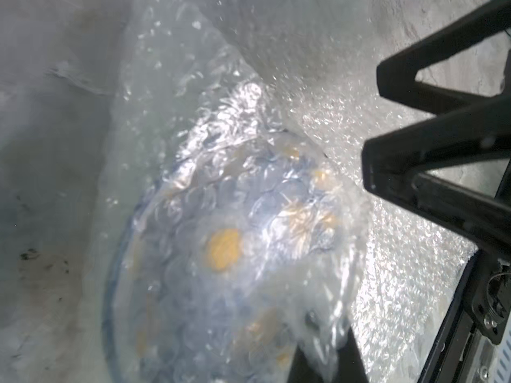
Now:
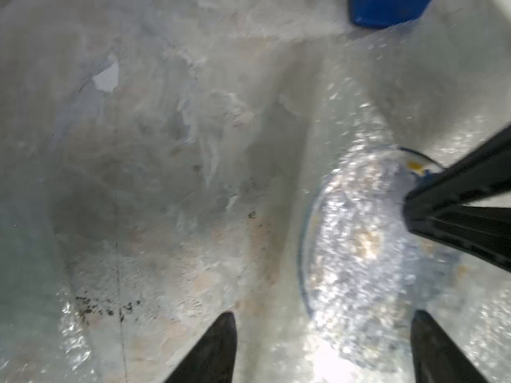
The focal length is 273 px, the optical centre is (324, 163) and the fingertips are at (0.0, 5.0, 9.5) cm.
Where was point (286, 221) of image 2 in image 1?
[85, 255]
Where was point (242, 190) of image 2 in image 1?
[1, 220]
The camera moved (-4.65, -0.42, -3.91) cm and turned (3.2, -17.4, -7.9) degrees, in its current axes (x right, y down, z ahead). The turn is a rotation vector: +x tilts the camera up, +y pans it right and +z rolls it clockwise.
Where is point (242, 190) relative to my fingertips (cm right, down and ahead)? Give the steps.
Match in image 1: (1, 220)
Lens distortion: small
Corrected for the turn = (1, 220) rotated by (-3.2, 17.4, 7.9) degrees = (145, 191)
Shift in x = 145 − 242 = -97 px
Pixels from centre = 145 − 324 = -179 px
Depth = (focal length × move right − pixels from centre × move ahead) ÷ shift = (273 × (-4.65) − (-179) × (-3.91)) ÷ (-97) = (-1269.45 − 699.89) ÷ (-97) = -1969.34 ÷ (-97) = 20.3 cm
Right of the camera = (x − centre x) × depth ÷ focal length = (242 − 324) × 20.3 ÷ 273 = -6.1 cm
Down from the camera = (y − centre y) × depth ÷ focal length = (190 − 163) × 20.3 ÷ 273 = 2.0 cm
From the fingertips = (right, down, depth) − fingertips = (-6.1, 2.0, 20.3) − (0.0, 5.0, 9.5) = (-6.1, -3.0, 10.8) cm
If I closed now, would that point be between the fingertips? no
